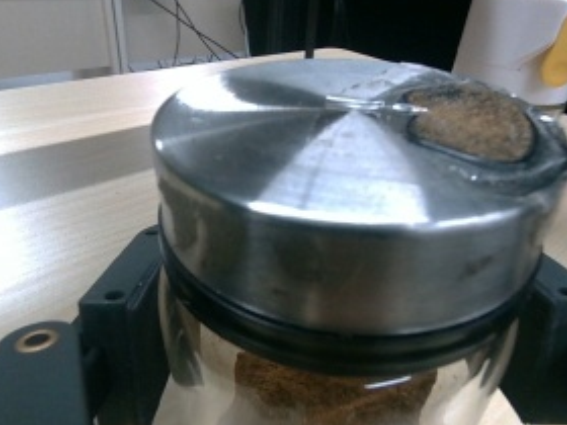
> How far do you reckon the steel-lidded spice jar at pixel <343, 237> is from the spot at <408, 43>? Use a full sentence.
The estimated distance from the spot at <408, 43> to the steel-lidded spice jar at pixel <343, 237> is 138.5 cm.
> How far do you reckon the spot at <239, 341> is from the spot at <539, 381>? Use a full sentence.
The estimated distance from the spot at <539, 381> to the spot at <239, 341> is 5.3 cm.
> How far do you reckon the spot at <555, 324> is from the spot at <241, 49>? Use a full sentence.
The estimated distance from the spot at <241, 49> to the spot at <555, 324> is 206.3 cm.
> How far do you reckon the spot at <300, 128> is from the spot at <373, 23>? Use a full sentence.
The estimated distance from the spot at <373, 23> to the spot at <300, 128> is 145.0 cm.
